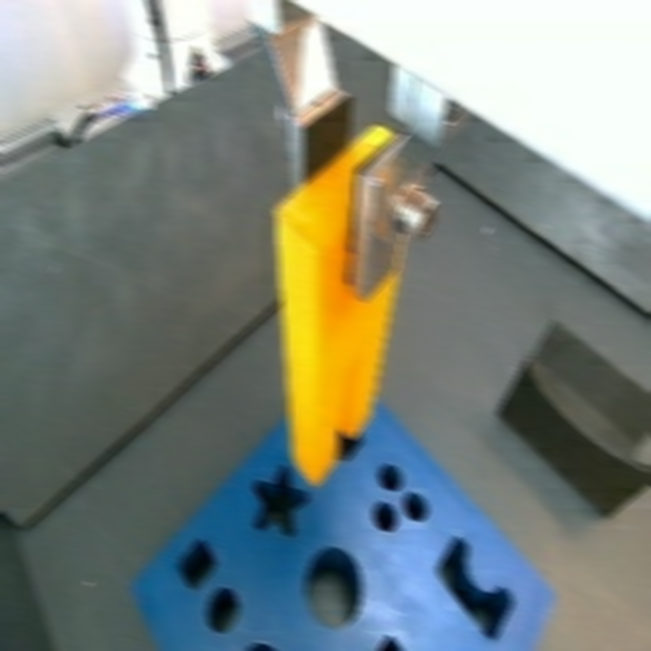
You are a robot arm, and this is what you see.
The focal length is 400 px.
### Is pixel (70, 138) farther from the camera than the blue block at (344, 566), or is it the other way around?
Pixel (70, 138)

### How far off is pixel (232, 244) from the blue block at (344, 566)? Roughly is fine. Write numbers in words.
Two hundred seventy-eight millimetres

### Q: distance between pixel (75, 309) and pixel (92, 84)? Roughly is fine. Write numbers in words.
Four hundred seventy-two millimetres

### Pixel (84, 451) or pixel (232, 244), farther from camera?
Pixel (232, 244)

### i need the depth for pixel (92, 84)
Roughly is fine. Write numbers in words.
Six hundred ninety millimetres

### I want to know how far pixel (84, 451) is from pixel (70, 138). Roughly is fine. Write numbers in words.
Four hundred twenty-five millimetres

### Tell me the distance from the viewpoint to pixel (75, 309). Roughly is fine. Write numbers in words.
Three hundred seventy millimetres

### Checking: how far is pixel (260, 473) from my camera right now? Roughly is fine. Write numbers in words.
Three hundred thirty-eight millimetres

